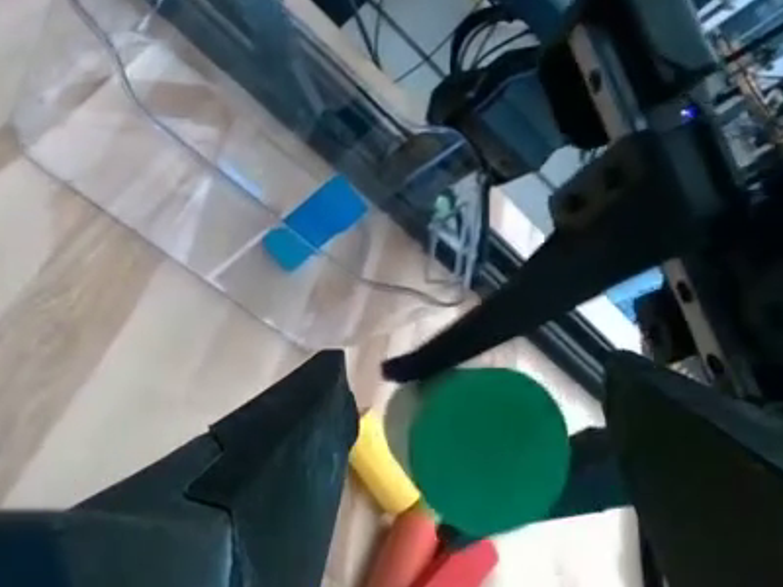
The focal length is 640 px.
Along the line the hand is pointing, how far ahead of the fingertips does the small blue block @ x=325, y=216 lie in centimeters? 29.8
What direction, left or right, puts the gripper in line with the small blue block @ x=325, y=216? left
